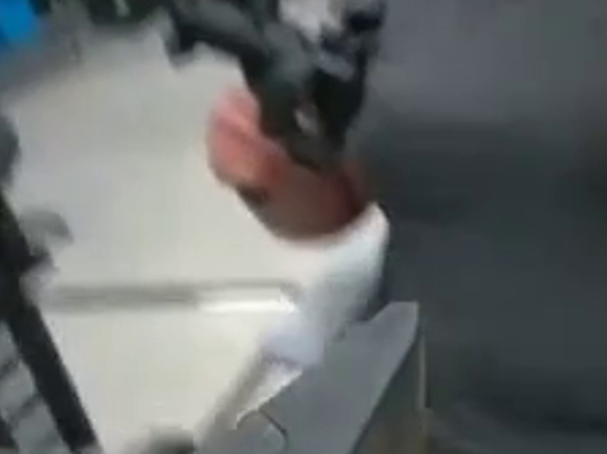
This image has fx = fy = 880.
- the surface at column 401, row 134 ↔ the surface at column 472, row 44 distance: 8.0 cm.
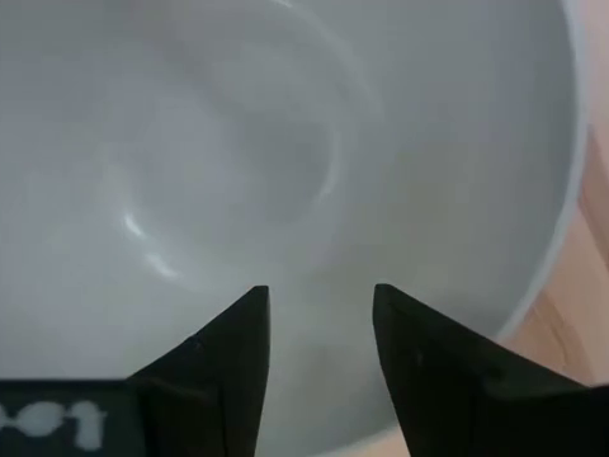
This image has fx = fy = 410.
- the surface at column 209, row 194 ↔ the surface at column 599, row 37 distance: 16.3 cm.
